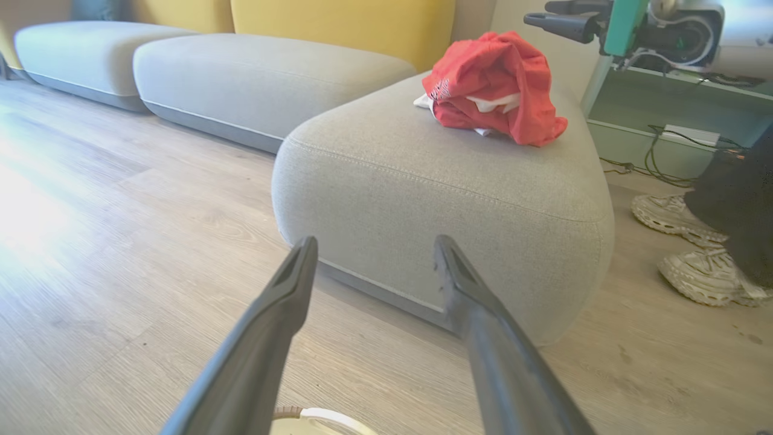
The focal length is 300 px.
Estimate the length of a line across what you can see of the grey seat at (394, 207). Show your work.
True size ~ 56.6 cm
Edge pixels: (273, 206), (613, 211)
Size in the image = sqrt((613 - 273)**2 + (211 - 206)**2) = 340 px
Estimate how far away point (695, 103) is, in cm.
139.8
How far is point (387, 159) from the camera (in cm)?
47.5
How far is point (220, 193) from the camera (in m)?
0.978
